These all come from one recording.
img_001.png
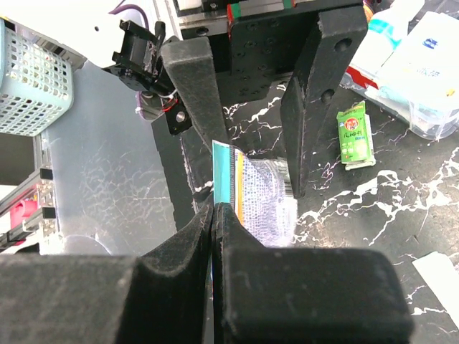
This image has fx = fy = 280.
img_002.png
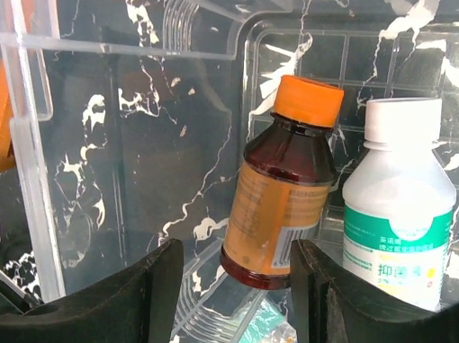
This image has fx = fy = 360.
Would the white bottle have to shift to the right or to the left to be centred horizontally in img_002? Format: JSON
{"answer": "left"}
